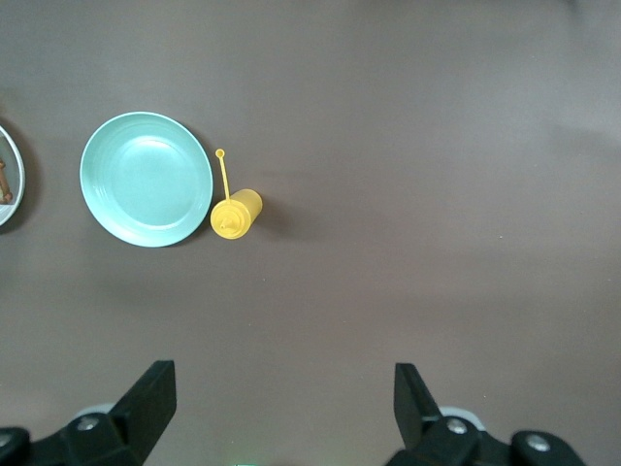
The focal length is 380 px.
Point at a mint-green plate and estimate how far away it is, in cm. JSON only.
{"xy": [146, 180], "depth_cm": 57.3}
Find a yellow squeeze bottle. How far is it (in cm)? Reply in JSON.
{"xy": [236, 215], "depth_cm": 43.1}
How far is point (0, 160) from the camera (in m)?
0.56
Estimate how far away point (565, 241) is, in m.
0.59
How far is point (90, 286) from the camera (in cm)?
61.6
